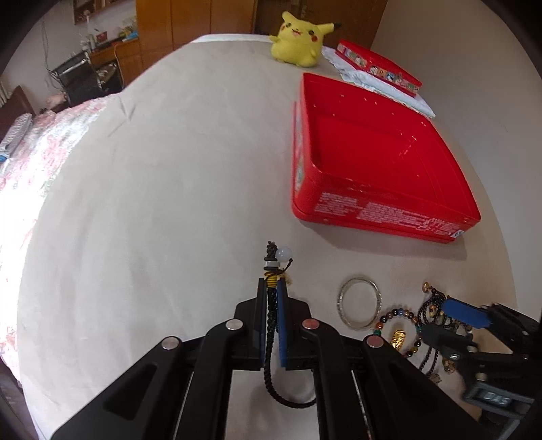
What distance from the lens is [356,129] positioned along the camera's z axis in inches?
11.84

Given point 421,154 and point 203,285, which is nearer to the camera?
point 203,285

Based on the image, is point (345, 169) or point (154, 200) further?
point (345, 169)

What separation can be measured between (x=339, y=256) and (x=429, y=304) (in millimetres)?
131

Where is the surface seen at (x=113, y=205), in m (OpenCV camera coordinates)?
(-0.176, -0.027, 0.182)

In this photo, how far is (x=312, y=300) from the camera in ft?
0.557

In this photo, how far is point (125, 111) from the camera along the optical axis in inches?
10.28

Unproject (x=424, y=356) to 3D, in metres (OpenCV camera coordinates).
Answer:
(0.171, 0.141, 0.150)

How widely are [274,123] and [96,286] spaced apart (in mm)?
300

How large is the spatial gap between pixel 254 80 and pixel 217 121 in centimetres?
17.3

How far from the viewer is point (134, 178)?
0.660ft

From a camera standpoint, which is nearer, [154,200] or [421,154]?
[154,200]

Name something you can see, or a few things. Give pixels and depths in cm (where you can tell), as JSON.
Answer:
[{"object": "black braided cord", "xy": [270, 325]}, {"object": "white cloth", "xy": [388, 90], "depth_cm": 41.5}, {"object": "floral bedspread", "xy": [41, 142]}, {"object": "yellow plush toy", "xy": [300, 34]}]

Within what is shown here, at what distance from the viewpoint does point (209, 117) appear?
0.263 m

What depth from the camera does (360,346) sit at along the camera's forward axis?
6.7 centimetres

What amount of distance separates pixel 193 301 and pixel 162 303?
29 millimetres

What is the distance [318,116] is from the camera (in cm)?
30.0

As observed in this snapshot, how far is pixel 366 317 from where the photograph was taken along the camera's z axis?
0.550 feet
